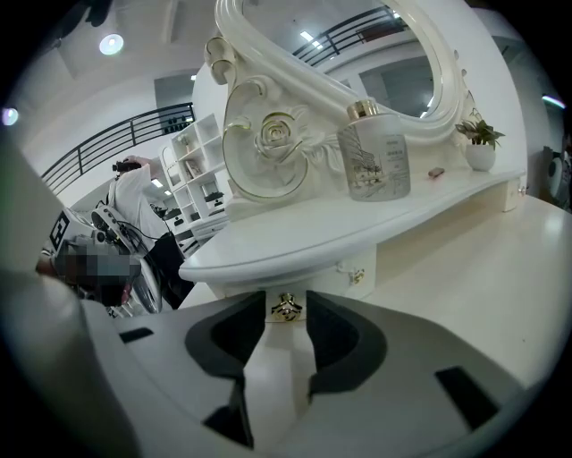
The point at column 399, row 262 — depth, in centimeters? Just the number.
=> 13.9
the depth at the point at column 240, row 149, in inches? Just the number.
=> 6.8
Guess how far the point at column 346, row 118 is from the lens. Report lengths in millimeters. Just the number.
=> 142
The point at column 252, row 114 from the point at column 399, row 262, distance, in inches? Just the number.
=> 11.1
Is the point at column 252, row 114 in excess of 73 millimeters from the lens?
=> Yes
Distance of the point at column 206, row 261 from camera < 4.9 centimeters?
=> No
